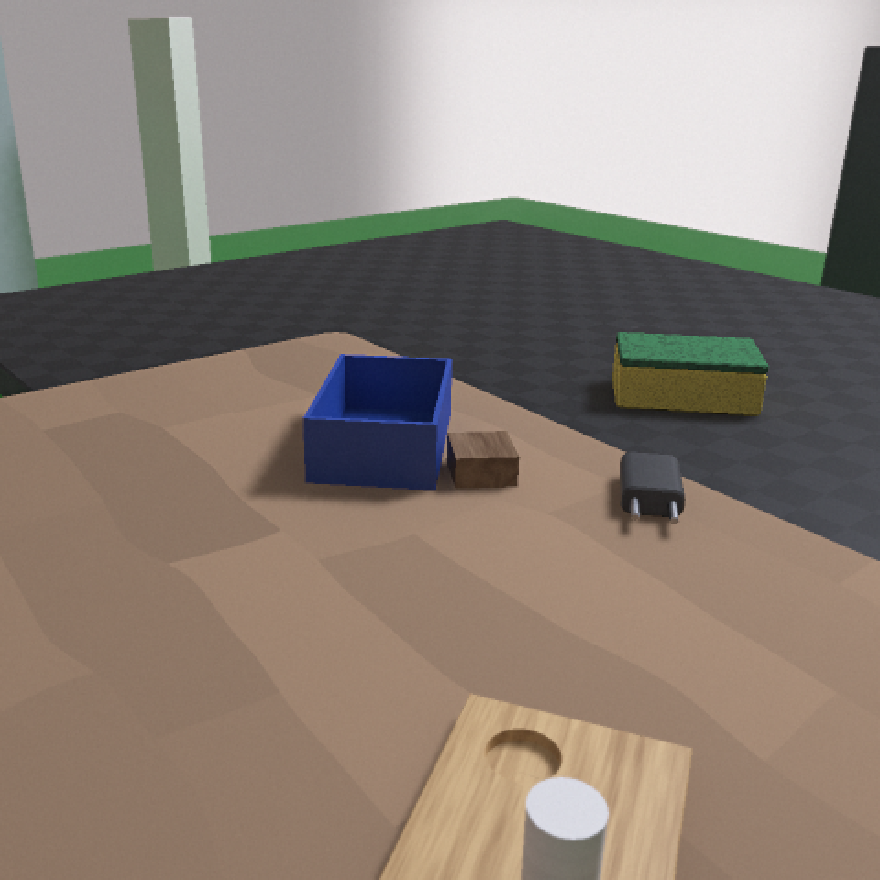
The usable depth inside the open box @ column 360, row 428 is 0.036 m.
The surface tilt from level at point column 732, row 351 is 0 degrees.
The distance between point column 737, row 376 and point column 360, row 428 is 0.262 m.
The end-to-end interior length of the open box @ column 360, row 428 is 0.105 m.
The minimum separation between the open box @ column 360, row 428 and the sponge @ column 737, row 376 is 0.113 m.
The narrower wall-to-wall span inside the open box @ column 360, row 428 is 0.066 m.
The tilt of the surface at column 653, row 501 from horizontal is 90 degrees.
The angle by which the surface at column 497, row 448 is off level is 1 degree.
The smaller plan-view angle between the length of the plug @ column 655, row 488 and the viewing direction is 8 degrees.
